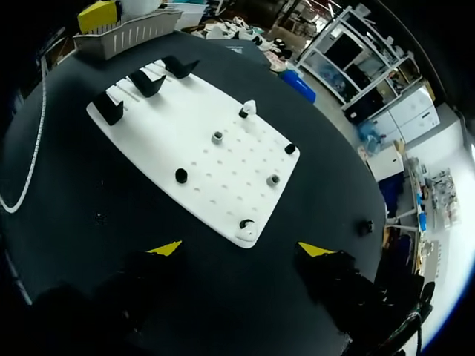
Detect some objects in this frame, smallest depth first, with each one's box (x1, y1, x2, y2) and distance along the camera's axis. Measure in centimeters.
- white plastic piece: [235, 222, 258, 243], 11.9 cm
- black plastic bracket: [128, 70, 166, 98], 13.8 cm
- black plastic bracket: [161, 56, 200, 79], 16.6 cm
- white plastic piece: [242, 100, 257, 115], 16.7 cm
- white pegboard: [87, 61, 300, 248], 16.8 cm
- blue plastic bin: [279, 70, 316, 104], 96.1 cm

